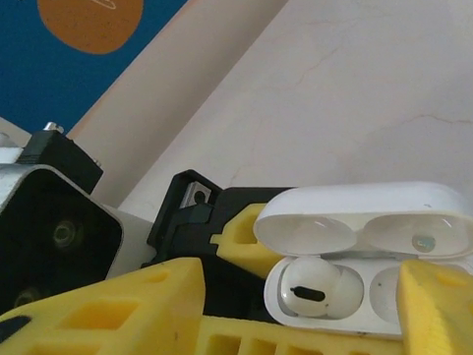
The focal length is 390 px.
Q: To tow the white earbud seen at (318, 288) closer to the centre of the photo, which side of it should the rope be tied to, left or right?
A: left
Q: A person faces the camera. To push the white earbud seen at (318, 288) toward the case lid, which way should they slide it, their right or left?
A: left
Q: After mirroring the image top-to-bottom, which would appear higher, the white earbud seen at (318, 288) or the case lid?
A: the white earbud
